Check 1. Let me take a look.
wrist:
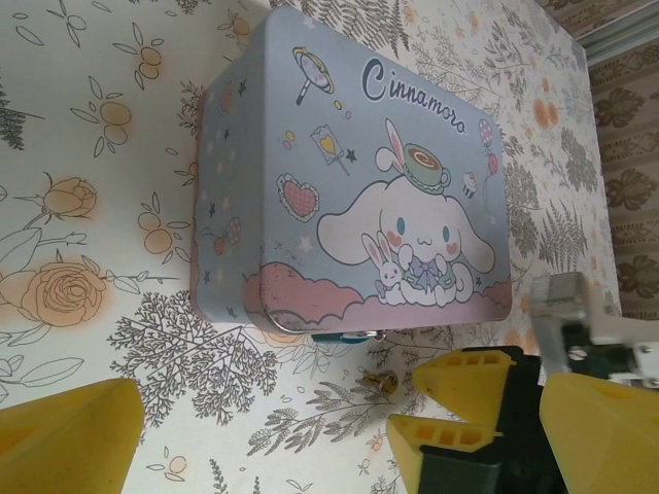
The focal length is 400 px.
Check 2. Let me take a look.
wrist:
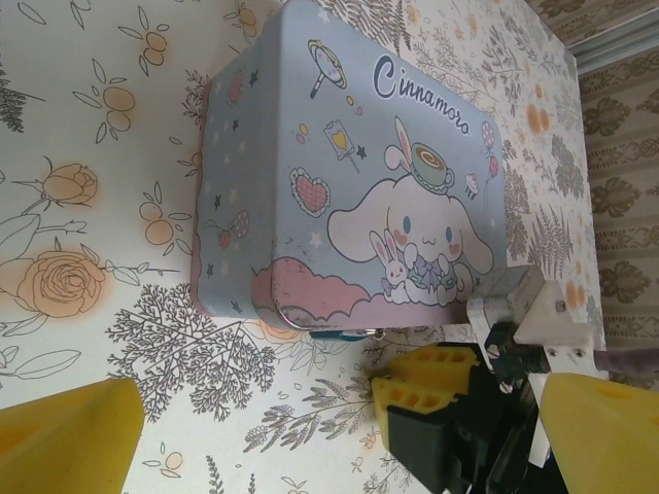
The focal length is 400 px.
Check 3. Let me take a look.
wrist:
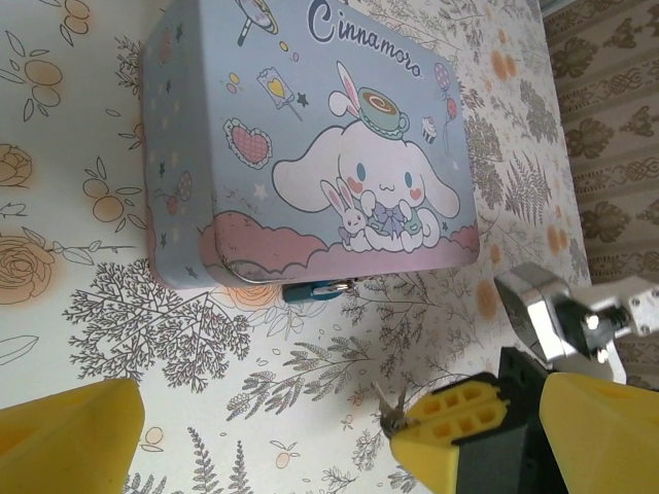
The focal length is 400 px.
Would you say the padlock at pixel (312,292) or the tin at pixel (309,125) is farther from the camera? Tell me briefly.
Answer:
Looks like the padlock.
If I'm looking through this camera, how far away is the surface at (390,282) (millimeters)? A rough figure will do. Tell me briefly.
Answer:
It's 299 mm away.
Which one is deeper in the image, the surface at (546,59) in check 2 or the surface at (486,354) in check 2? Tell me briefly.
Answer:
The surface at (546,59) in check 2 is further away.
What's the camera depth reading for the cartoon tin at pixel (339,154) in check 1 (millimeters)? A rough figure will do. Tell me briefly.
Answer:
I'd say 166 mm.
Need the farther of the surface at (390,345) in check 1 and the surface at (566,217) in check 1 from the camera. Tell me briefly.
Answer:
the surface at (566,217) in check 1
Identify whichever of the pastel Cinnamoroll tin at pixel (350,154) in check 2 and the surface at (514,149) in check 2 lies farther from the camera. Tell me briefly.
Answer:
The surface at (514,149) in check 2, I'd say.
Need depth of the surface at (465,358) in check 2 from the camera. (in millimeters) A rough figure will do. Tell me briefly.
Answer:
Approximately 244 mm.
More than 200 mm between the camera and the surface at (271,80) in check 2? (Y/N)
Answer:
N
